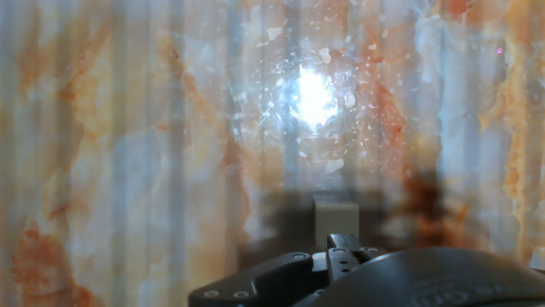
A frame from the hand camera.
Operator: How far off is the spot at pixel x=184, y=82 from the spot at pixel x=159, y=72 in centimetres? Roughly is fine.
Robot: About 2 centimeters.
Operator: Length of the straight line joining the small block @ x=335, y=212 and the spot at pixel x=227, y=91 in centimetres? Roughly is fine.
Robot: About 12 centimeters.
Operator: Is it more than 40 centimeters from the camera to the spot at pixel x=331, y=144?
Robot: No.
